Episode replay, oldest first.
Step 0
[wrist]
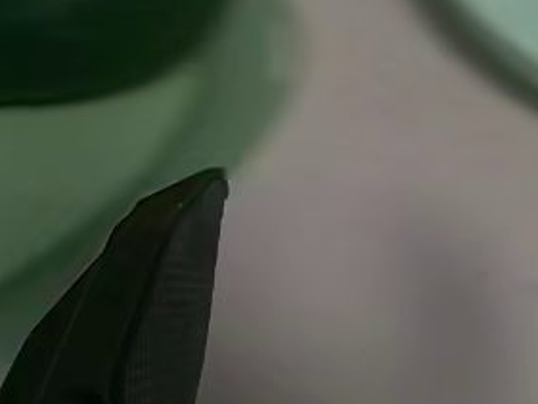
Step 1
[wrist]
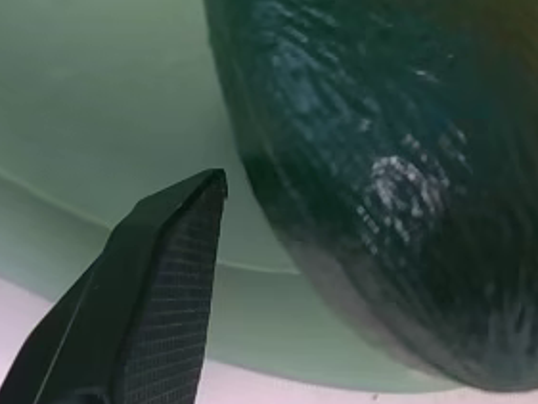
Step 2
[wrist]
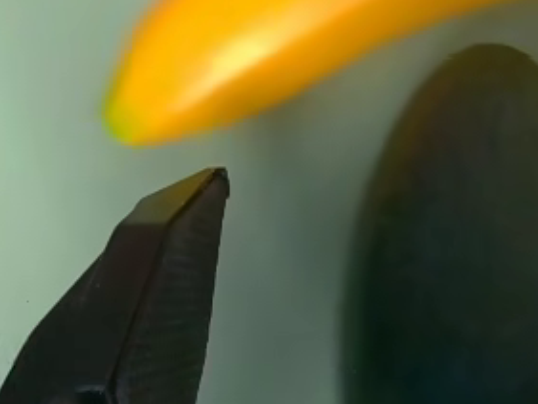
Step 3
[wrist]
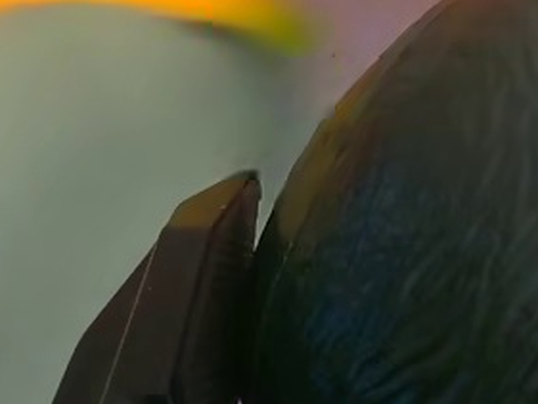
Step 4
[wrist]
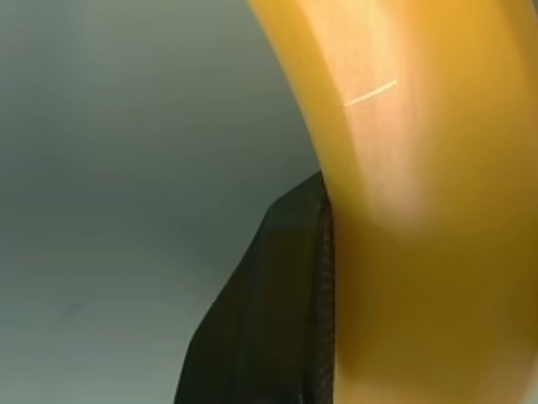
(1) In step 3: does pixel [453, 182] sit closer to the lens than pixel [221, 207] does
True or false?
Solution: True
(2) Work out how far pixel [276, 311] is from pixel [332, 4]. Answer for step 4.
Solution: 4.0 centimetres
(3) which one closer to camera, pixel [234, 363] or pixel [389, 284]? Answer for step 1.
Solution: Pixel [389, 284]
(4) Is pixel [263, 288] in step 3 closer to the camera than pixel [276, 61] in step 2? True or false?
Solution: True
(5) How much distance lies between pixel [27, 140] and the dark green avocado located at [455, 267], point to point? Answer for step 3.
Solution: 14.3 centimetres
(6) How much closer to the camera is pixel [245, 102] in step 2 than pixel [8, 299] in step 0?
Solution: 4.0 centimetres
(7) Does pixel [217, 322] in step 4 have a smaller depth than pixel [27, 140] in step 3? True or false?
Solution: True
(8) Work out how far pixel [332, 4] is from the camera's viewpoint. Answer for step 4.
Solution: 9.8 centimetres
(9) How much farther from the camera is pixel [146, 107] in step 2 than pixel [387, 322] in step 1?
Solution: 4.6 centimetres
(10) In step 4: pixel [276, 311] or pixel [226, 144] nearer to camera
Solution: Pixel [276, 311]
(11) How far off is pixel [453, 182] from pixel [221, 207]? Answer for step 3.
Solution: 4.0 centimetres
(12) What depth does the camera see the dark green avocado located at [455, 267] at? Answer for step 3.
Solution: 8.9 centimetres
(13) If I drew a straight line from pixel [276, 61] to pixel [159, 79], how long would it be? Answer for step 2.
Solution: 2.3 centimetres
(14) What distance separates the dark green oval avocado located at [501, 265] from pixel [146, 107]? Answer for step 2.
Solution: 7.6 centimetres
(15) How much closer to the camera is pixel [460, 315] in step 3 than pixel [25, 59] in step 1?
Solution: 5.8 centimetres
